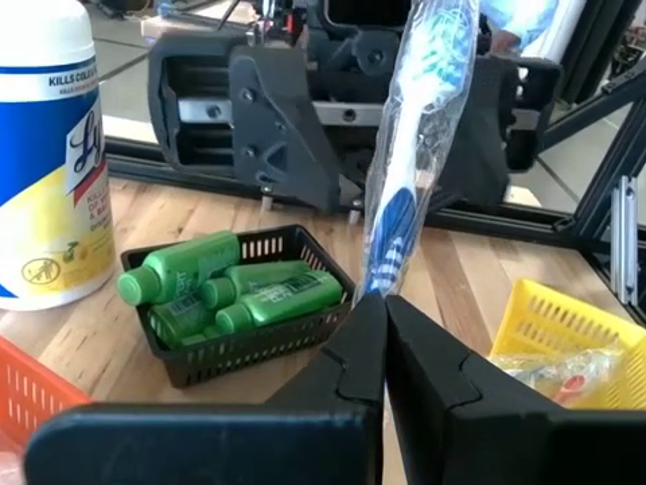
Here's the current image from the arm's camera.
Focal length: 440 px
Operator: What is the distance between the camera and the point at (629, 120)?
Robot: That's 47.8 cm.
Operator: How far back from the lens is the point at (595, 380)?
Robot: The point at (595, 380) sits about 30.5 cm away.
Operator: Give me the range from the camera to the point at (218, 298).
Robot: Around 31.5 cm.
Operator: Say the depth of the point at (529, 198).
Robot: It's roughly 64.7 cm from the lens.
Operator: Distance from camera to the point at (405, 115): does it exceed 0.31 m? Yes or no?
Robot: no
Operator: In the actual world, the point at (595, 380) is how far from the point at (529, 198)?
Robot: My estimate is 39.9 cm.
